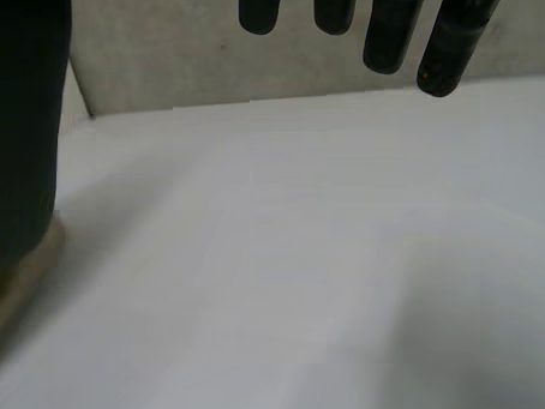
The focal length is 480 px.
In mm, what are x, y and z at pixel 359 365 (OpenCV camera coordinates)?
(51, 94, 284)

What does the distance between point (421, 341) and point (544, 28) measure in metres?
0.536

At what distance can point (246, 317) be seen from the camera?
34.0 centimetres

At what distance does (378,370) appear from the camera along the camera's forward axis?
279mm

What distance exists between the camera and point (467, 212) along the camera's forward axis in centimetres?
39.8

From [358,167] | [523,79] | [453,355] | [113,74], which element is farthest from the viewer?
[113,74]

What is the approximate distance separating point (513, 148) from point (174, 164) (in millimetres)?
399

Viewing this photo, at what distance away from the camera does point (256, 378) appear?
0.958 ft

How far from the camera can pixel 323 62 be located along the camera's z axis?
0.764 metres

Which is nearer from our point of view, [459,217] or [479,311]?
[479,311]

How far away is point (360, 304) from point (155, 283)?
173 mm

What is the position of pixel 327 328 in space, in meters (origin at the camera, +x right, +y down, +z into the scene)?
(0.035, 0.081, 0.315)

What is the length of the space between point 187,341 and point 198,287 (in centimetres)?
5.8

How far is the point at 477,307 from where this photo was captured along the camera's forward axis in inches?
12.00

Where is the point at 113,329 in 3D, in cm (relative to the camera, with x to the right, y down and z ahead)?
(-12.1, 9.5, 35.7)

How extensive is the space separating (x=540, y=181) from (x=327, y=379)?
267mm

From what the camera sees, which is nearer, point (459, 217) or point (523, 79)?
point (459, 217)

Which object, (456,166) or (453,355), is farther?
(456,166)

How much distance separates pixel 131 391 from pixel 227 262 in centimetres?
13.5

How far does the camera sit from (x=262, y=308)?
34.3 centimetres

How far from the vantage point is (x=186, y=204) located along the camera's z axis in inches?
20.31

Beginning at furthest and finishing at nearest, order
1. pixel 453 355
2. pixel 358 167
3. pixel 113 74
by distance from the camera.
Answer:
pixel 113 74 → pixel 358 167 → pixel 453 355

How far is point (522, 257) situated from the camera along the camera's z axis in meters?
0.337
